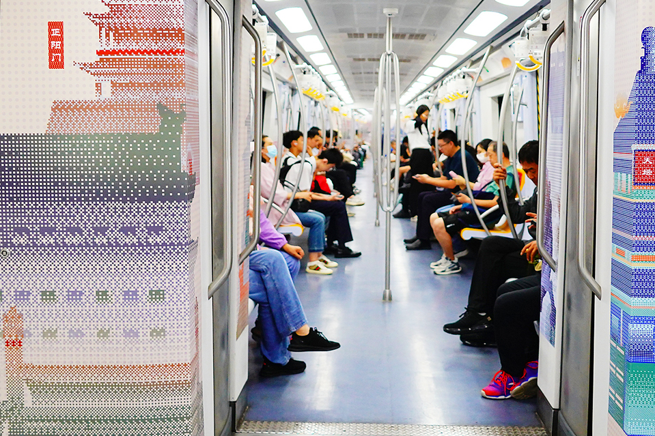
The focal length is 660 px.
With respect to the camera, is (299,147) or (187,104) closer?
(187,104)

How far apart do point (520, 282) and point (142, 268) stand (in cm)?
255

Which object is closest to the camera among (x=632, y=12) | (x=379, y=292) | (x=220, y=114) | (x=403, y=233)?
(x=632, y=12)

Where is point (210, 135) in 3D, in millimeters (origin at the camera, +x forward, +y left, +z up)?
(2788, 478, 345)

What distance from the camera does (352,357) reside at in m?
4.60

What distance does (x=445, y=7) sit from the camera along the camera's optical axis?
22.3 ft

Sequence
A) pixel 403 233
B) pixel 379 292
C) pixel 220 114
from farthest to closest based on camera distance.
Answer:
1. pixel 403 233
2. pixel 379 292
3. pixel 220 114

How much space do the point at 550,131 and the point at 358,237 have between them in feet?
21.6

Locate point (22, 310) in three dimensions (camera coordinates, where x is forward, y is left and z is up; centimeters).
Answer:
(251, 109, -33)

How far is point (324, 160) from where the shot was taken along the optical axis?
8848mm

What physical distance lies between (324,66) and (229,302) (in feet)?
32.2

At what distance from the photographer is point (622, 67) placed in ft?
7.87

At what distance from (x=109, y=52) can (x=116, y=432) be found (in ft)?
4.51

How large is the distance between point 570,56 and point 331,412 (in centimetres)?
226

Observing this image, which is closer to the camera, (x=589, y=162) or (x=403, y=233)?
(x=589, y=162)

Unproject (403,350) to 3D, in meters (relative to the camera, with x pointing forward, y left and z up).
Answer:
(4.73, -0.55, -0.94)

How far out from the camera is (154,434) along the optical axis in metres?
2.53

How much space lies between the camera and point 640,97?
2292 millimetres

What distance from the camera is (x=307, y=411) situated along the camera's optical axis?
3749 mm

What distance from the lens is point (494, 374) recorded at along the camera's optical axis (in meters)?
4.26

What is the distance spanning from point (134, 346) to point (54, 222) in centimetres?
53

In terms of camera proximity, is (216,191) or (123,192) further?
(216,191)

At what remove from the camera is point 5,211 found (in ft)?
8.11
